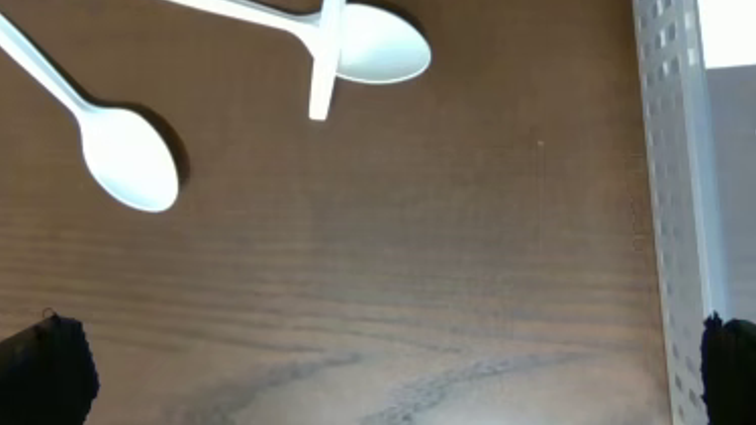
<question>Say the handle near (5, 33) is blown leftward. Does it drift toward the middle or the edge of the image?</question>
<answer>the edge</answer>
<question>When the handle is dragged toward the photo's centre, which side of it trails, left or right?</question>
<answer>left</answer>
